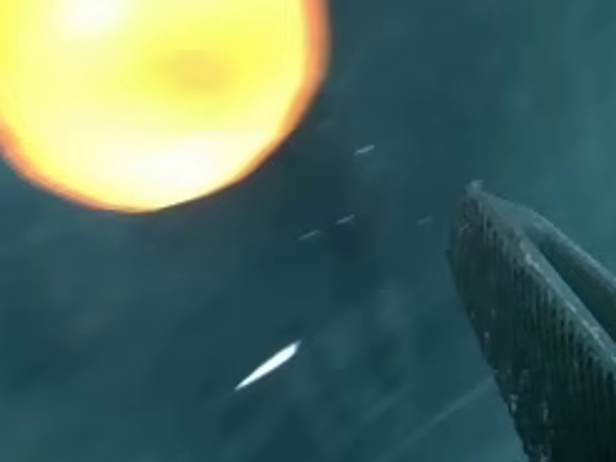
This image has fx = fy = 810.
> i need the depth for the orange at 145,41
approx. 5.9 inches
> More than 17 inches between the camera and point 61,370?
no
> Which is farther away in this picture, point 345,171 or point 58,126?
point 345,171
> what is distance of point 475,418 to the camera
approx. 13.0 inches
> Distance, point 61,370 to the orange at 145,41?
approx. 4.4 inches
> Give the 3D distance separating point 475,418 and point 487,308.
approx. 8.8 inches
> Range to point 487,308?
approx. 4.7 inches
